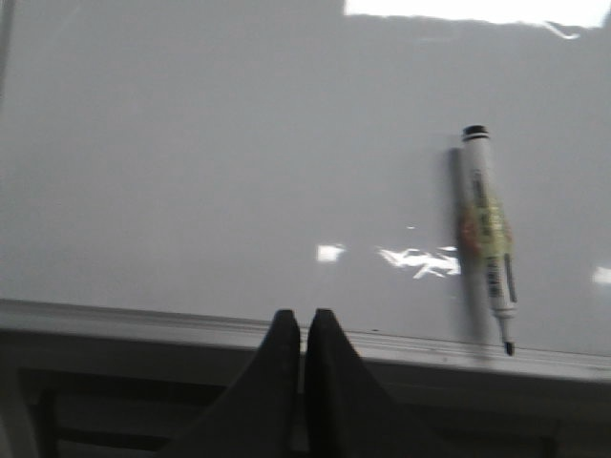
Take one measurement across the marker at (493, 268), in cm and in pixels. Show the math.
True size: about 14.2 cm
Endpoints: (463, 130), (512, 353)
Size in the image = sqrt((512 - 463)^2 + (353 - 130)^2) = 228 px
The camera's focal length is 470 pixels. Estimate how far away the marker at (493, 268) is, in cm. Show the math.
Depth = focal length * true size / size in the image = 470 * 14.2 / 228 = 29.3 cm
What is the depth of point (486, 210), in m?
0.29
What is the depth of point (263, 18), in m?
0.32
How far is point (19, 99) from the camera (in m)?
0.31
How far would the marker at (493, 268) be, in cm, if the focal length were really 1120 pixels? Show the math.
Depth = focal length * true size / size in the image = 1120 * 14.2 / 228 = 69.8 cm
